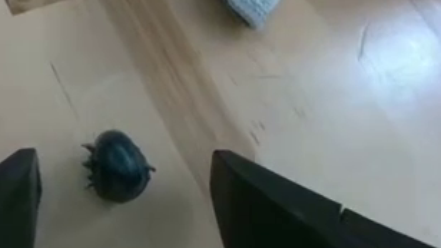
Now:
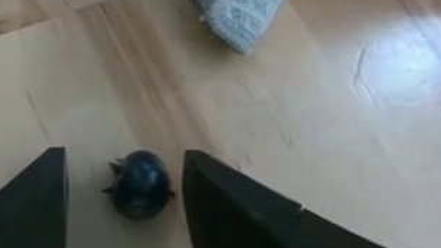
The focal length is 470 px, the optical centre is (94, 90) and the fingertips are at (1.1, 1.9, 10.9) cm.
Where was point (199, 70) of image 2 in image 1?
[213, 46]
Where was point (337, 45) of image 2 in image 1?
[342, 22]
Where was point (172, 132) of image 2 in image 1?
[190, 103]
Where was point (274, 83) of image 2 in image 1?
[284, 58]
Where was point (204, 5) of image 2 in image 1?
out of view
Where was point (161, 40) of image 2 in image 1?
[176, 18]
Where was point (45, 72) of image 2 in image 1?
[68, 47]
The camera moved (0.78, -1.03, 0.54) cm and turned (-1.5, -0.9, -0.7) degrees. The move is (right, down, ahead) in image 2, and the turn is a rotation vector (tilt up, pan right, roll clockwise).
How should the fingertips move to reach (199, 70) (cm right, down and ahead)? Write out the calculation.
In image 1: (213, 46)
Lens distortion: small
Without the rotation = (213, 46) rotated by (1.5, 0.9, 0.7) degrees = (222, 35)
Shift in y = 35 − 70 = -35 px
Pixels from centre = 35 − 90 = -55 px
Depth = (focal length × move down − pixels from centre × move ahead) ÷ shift = (470 × (-1.03) − (-55) × 0.54) ÷ (-35) = (-484.1 − (-29.7)) ÷ (-35) = -454.4 ÷ (-35) = 13.0 cm
Right of the camera = (x − centre x) × depth ÷ focal length = (199 − 94) × 13.0 ÷ 470 = 2.9 cm
Down from the camera = (y − centre y) × depth ÷ focal length = (70 − 90) × 13.0 ÷ 470 = -0.6 cm
Offset = (right, down, depth) − fingertips = (2.9, -0.6, 13.0) − (1.1, 1.9, 10.9) = (1.8, -2.5, 2.1) cm
Between the fingers? no
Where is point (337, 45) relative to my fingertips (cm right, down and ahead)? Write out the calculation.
In image 1: (342, 22)
Lens distortion: small
Without the rotation = (342, 22) rotated by (1.5, 0.9, 0.7) degrees = (353, 12)
Shift in y = 12 − 45 = -33 px
Pixels from centre = 12 − 90 = -78 px
Depth = (focal length × move down − pixels from centre × move ahead) ÷ shift = (470 × (-1.03) − (-78) × 0.54) ÷ (-33) = (-484.1 − (-42.12)) ÷ (-33) = -441.98 ÷ (-33) = 13.4 cm
Right of the camera = (x − centre x) × depth ÷ focal length = (337 − 94) × 13.4 ÷ 470 = 6.9 cm
Down from the camera = (y − centre y) × depth ÷ focal length = (45 − 90) × 13.4 ÷ 470 = -1.3 cm
Offset = (right, down, depth) − fingertips = (6.9, -1.3, 13.4) − (1.1, 1.9, 10.9) = (5.8, -3.2, 2.5) cm
Between the fingers? no
